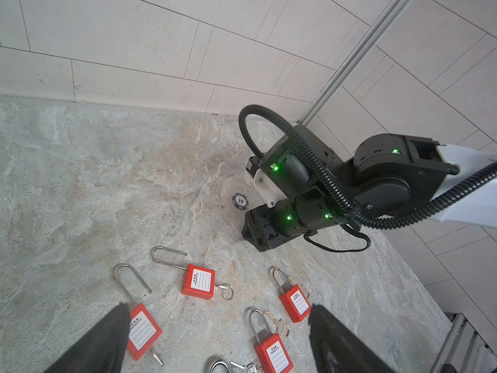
Q1. After turning the printed photo 180 degrees, which side of the key at (282, 328) is the red locks at (199, 283) on, left or right?
A1. right

Q2. Imagine a barrier running down the right edge of the frame. Which would be nearer to it sideways, the key at (282, 328) or the red locks at (199, 283)?
A2. the key

